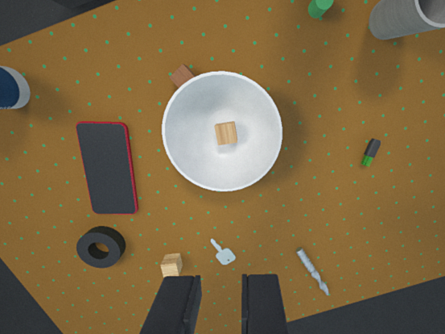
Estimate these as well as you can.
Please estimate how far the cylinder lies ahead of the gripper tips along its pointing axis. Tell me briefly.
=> 22.5 cm more.
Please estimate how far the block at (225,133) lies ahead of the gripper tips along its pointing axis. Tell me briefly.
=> 22.3 cm more.
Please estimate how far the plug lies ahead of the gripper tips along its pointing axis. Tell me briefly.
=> 24.4 cm more.
